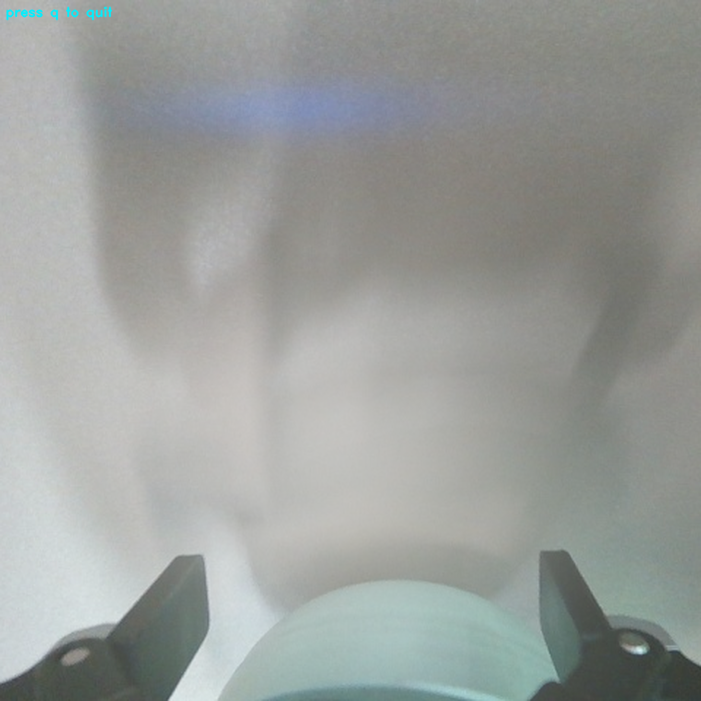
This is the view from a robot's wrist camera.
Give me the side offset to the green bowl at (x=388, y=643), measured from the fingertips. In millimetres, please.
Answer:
Right by 4 mm
